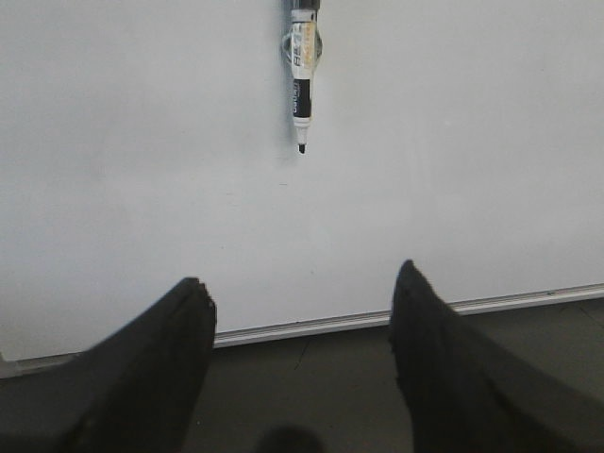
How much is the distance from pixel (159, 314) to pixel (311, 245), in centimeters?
34.0
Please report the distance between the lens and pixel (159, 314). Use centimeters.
9.5
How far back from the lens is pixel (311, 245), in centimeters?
43.3
